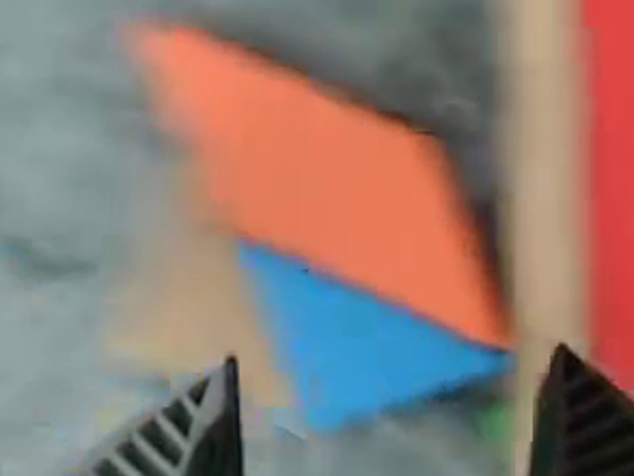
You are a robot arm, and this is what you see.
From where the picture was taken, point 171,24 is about 16.4 cm away.
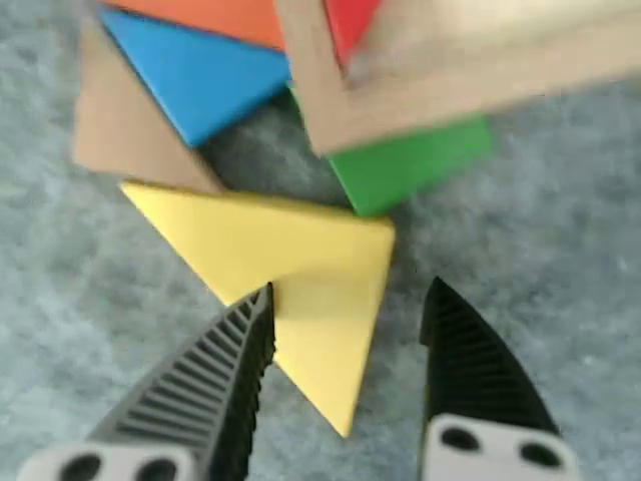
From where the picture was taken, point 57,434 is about 15.0 cm away.
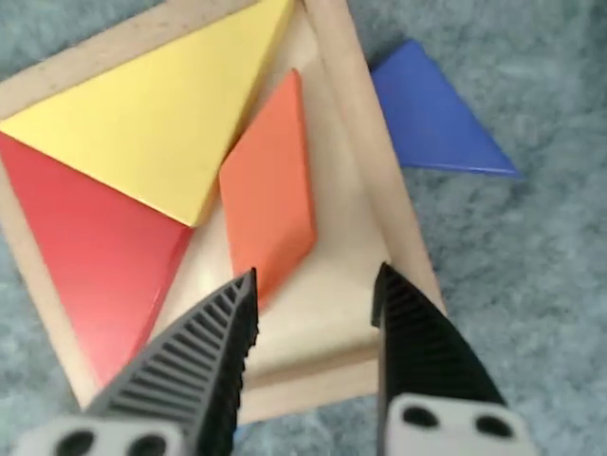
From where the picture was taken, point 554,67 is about 12.1 cm away.
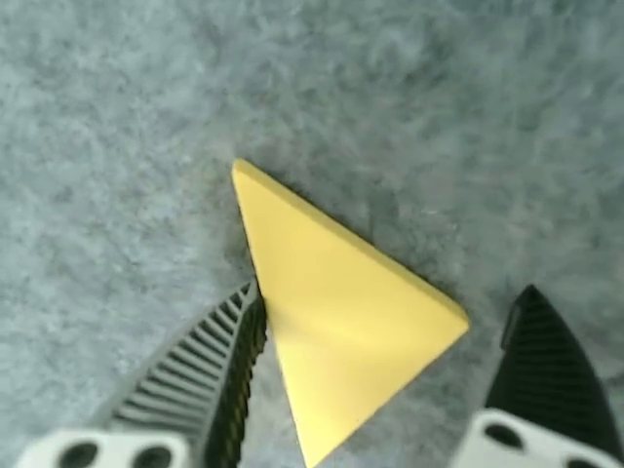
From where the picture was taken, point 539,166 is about 9.8 cm away.
